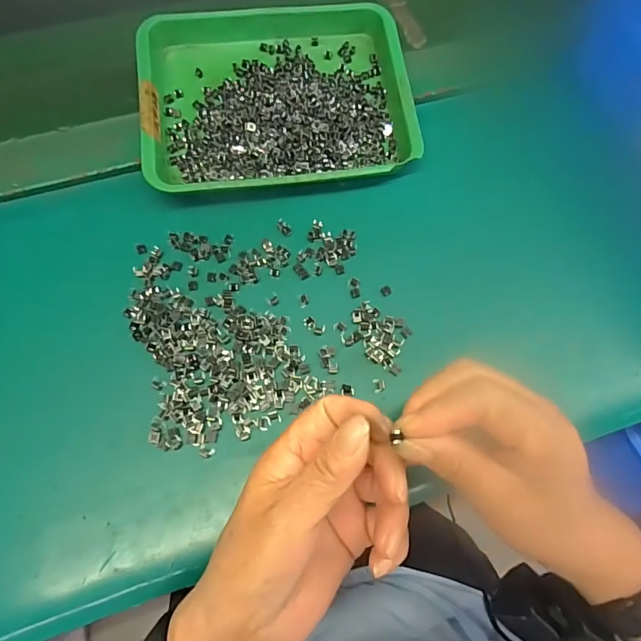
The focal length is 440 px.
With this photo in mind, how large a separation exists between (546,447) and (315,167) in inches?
9.92

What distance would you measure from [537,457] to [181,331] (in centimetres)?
22.8

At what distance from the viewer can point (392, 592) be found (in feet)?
1.296

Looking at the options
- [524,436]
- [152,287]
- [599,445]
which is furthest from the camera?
[599,445]

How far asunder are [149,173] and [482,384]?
0.911 feet

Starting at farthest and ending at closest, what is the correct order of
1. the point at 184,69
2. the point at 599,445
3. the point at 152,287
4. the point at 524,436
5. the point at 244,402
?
the point at 599,445, the point at 184,69, the point at 152,287, the point at 244,402, the point at 524,436

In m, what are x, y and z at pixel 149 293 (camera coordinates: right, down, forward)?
(-0.122, -0.020, 0.319)

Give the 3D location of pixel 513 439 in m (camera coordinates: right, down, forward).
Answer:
(0.084, 0.052, 0.194)

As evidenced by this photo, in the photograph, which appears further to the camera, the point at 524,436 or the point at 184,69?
the point at 184,69

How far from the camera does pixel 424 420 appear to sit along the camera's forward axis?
0.662 feet

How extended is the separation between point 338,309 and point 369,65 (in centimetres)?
23.0

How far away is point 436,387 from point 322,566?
0.109 metres

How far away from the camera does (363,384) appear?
29.9 centimetres

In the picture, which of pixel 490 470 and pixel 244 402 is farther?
pixel 244 402

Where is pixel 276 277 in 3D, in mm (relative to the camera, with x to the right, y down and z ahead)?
(-32, -32, 329)

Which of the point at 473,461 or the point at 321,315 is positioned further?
the point at 321,315

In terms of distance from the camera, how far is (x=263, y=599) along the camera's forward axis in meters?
0.199

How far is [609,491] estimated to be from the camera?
0.803 m

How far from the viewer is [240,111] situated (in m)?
0.359

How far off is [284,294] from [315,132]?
5.39 inches

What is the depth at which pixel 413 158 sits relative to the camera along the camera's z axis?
0.347m

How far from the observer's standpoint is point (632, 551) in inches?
8.54

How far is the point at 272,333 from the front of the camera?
0.309 meters
